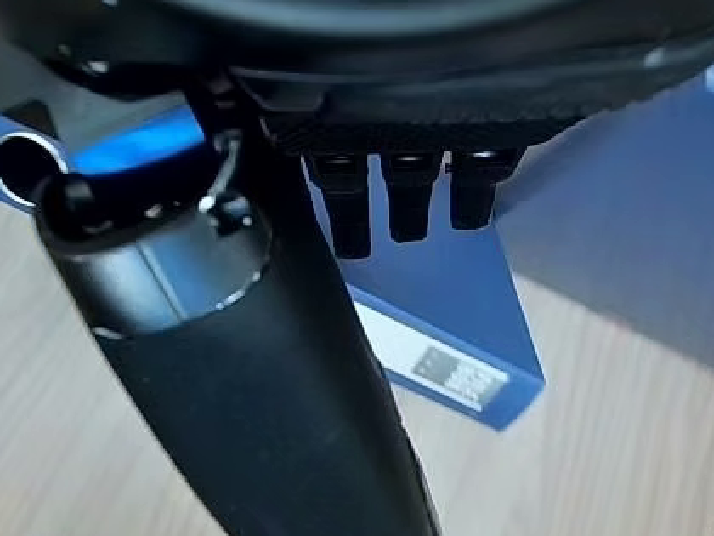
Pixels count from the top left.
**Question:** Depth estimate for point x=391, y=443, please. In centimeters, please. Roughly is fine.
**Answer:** 9 centimeters or so.

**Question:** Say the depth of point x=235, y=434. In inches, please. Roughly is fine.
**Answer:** Point x=235, y=434 sits about 3 inches away.

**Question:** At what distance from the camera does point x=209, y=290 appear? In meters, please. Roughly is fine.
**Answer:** 0.07 meters from the camera.

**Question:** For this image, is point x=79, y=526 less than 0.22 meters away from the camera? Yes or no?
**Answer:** no

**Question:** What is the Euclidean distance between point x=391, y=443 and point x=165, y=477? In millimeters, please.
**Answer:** 340 millimeters or so.

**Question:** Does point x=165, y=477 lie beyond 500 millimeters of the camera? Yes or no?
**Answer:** no

